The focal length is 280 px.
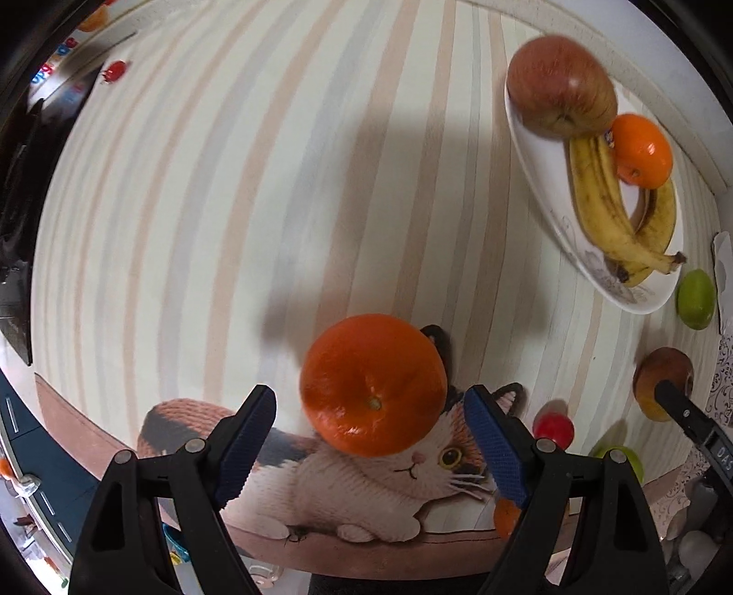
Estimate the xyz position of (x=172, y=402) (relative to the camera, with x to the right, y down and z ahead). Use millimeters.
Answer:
(-129, 61, 146)

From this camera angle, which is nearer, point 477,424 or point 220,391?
point 477,424

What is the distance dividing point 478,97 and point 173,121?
220mm

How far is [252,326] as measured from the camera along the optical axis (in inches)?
5.70

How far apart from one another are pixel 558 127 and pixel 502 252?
0.280ft

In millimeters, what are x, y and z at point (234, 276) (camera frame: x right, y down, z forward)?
(-74, -19, 143)

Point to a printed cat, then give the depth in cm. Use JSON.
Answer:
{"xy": [366, 485], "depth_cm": 15.2}

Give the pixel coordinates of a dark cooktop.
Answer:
(18, 219)

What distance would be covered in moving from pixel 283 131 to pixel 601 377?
0.277m

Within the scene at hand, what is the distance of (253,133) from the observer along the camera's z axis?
0.453 feet

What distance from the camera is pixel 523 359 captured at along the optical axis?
15.0 cm

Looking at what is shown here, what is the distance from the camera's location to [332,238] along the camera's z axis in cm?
14.3

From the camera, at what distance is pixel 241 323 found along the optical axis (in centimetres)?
14.5

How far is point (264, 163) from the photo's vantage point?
5.50 inches

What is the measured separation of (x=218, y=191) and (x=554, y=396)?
0.250 m

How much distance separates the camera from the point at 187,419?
0.482ft

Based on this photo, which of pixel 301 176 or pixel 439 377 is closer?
pixel 439 377

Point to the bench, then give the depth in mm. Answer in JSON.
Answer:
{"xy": [257, 192], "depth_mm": 141}

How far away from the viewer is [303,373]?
0.110 meters

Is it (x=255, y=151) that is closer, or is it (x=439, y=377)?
(x=439, y=377)
